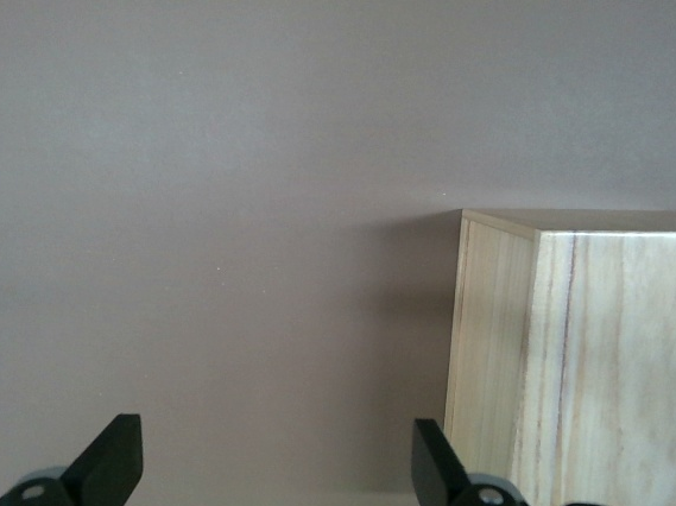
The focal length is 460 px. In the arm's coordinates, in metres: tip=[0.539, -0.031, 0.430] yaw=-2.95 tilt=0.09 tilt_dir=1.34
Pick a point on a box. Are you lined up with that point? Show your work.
Box: pixel (566, 373)
Where the gripper would land: (311, 262)
Gap right in the image ≈ 0.221 m
Gap up in the image ≈ -0.067 m
Image right, in the arm's axes = (cos(yaw), sin(yaw)) = (cos(-2.95), sin(-2.95)) = (-0.982, -0.190)
Image up, in the arm's axes = (-sin(yaw), cos(yaw)) = (0.190, -0.982)
Move = gap right * image right + gap up * image up = 0.221 * (-0.982, -0.190) + (-0.067) * (0.190, -0.982) = (-0.230, 0.024) m
Goal = tip + move = (0.539, -0.031) + (-0.230, 0.024) = (0.309, -0.007) m
Distance to move = sqrt((-0.230)^2 + 0.024^2) = 0.231 m
Lined up (within 0.02 m)? 0.231 >= 0.02, so no
